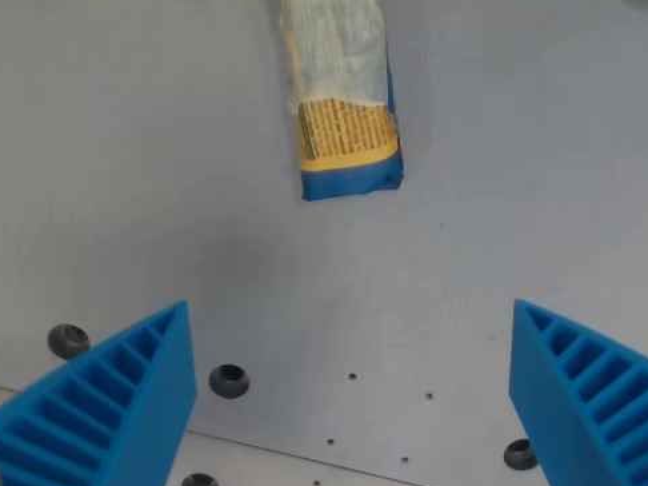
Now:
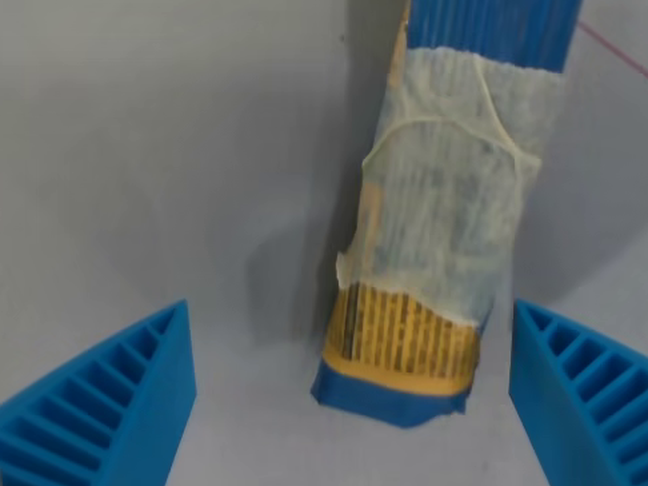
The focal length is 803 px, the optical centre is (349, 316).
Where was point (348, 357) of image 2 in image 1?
[312, 157]
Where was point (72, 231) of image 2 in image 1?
[120, 137]
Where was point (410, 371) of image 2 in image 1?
[352, 151]
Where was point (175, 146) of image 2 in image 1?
[165, 57]
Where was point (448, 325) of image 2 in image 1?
[363, 109]
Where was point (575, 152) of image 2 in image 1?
out of view
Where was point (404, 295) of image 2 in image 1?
[331, 99]
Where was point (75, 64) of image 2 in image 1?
[90, 24]
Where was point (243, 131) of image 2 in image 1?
[203, 33]
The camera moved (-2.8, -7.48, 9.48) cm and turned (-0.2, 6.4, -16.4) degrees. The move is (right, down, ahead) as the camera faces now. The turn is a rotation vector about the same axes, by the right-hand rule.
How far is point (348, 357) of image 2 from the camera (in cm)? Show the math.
In image 1: (312, 157)
Lens distortion: small
Corrected for the turn = (312, 157) rotated by (0.2, -6.4, 16.4) degrees = (270, 136)
Shift in y = 136 - 357 = -221 px
Pixels from centre = 136 - 316 = -180 px
Depth = (focal length · move down - pixels from centre · move ahead) / shift = (803 · (-7.48) - (-180) · 9.48) / (-221) = (-6006.44 - (-1706.4)) / (-221) = -4300.04 / (-221) = 19.5 cm
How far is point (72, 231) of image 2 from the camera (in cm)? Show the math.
In image 1: (120, 137)
Lens distortion: small
Corrected for the turn = (120, 137) rotated by (0.2, -6.4, 16.4) degrees = (84, 55)
Shift in y = 55 - 231 = -176 px
Pixels from centre = 55 - 316 = -261 px
Depth = (focal length · move down - pixels from centre · move ahead) / shift = (803 · (-7.48) - (-261) · 9.48) / (-176) = (-6006.44 - (-2474.28)) / (-176) = -3532.16 / (-176) = 20.1 cm
